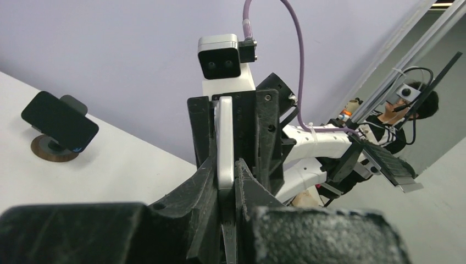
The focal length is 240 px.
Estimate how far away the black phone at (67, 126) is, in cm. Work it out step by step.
Physical size: about 14.8 cm
Edge pixels: (30, 102), (89, 141)
Size in pixels = sqrt((89 - 30)^2 + (141 - 102)^2) = 71 px
Distance = focal length * physical size / size in pixels = 240 * 14.8 / 71 = 50.0 cm
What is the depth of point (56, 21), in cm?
63.5
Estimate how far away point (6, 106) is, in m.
0.568
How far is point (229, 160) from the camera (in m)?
0.116
